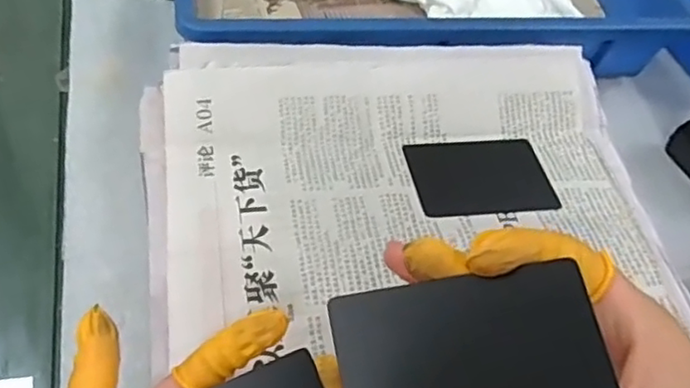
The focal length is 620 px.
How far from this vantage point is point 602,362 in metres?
0.221

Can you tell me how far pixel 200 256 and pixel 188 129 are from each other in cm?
8.2

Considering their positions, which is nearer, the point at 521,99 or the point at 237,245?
the point at 237,245

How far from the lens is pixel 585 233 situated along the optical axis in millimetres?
388

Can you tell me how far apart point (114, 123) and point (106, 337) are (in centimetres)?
20.1

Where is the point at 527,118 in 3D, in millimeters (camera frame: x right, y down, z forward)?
(116, -51, 425)

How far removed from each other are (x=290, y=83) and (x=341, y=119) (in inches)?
1.55

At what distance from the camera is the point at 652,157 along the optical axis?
1.603ft

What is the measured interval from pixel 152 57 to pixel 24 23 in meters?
0.112

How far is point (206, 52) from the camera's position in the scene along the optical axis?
377 mm

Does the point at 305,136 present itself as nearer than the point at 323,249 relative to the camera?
No

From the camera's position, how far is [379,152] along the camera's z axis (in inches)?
15.44

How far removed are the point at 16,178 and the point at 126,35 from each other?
133 millimetres

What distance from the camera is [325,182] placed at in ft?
1.221

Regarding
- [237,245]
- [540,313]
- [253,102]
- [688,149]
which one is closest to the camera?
[540,313]

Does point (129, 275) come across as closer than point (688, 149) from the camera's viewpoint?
Yes

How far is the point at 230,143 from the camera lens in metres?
0.371

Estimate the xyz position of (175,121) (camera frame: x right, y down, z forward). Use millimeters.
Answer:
(-104, -44, 364)

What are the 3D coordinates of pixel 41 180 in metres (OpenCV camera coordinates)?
(-0.197, -0.009, 0.378)

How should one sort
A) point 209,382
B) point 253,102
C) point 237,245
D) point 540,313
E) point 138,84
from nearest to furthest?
1. point 540,313
2. point 209,382
3. point 237,245
4. point 253,102
5. point 138,84

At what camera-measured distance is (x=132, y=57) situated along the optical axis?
1.395 feet

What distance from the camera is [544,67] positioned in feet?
1.415

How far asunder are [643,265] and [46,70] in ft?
1.330
